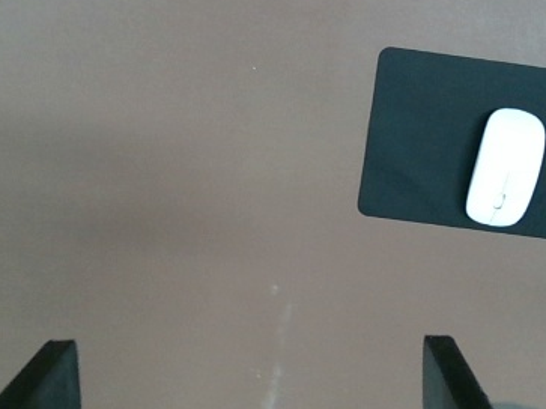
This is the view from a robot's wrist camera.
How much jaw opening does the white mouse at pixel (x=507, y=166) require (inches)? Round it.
2 inches

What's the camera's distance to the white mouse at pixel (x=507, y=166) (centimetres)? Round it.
55 centimetres

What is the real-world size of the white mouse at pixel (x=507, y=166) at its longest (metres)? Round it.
0.11 metres

